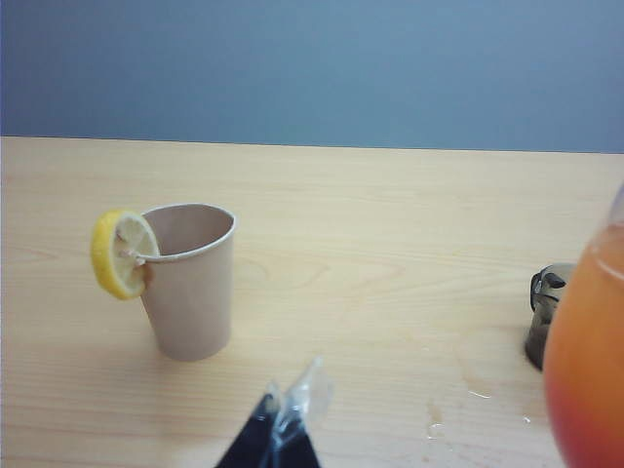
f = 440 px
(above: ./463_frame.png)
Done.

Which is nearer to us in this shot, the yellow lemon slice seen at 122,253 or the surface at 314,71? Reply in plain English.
The yellow lemon slice seen at 122,253 is the nearer one.
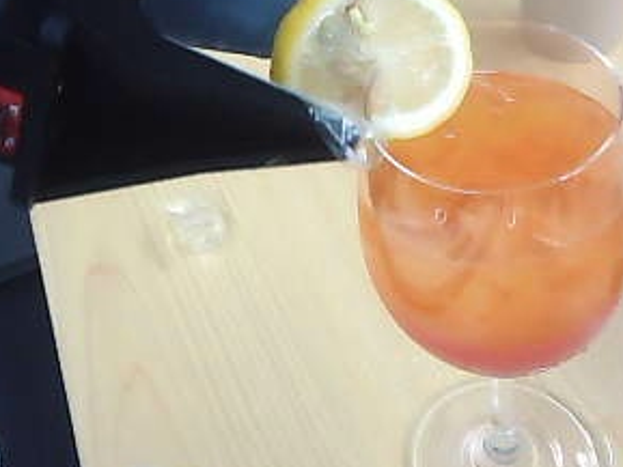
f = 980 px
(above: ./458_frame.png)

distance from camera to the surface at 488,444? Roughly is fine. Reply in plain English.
The surface at 488,444 sits about 16in away.
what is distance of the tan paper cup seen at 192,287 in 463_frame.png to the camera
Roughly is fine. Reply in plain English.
I'd estimate 11in.
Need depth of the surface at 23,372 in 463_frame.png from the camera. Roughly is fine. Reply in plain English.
Maybe 12in.
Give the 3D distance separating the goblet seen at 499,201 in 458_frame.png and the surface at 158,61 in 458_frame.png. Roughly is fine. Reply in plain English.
It's about 3in.
